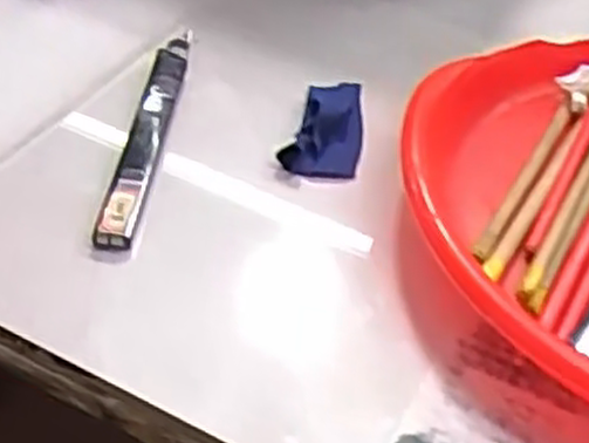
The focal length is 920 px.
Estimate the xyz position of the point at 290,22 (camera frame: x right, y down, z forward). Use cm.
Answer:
(-0.2, -10.6, 49.2)

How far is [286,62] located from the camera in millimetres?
442

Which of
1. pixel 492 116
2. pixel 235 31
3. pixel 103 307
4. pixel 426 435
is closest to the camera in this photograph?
pixel 426 435

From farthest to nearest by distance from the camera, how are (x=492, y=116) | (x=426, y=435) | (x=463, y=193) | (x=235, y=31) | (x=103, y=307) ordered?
(x=235, y=31) > (x=492, y=116) > (x=463, y=193) > (x=103, y=307) > (x=426, y=435)

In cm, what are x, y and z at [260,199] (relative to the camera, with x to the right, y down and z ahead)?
(-1.4, -0.9, 38.2)

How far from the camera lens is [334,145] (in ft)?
1.306

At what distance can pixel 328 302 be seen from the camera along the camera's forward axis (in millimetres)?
342

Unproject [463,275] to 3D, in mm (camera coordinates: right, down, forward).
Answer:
(57, 18, 309)

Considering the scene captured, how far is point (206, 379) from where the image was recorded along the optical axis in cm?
31.5

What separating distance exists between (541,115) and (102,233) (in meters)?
0.206

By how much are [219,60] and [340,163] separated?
8.9 centimetres

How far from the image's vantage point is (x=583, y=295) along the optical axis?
0.342 metres

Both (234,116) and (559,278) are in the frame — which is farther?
(234,116)

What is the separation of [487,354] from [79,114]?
206 mm

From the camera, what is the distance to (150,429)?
31.7cm

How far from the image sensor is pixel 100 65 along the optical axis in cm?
43.5

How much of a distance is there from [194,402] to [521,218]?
0.495ft

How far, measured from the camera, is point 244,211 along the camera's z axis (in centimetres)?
37.5

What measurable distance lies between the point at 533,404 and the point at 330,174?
134 millimetres

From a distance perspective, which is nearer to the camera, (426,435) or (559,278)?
(426,435)

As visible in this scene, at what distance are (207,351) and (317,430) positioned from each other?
0.161 feet

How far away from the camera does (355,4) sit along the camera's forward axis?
1.658 ft

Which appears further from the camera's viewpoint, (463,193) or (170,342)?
(463,193)
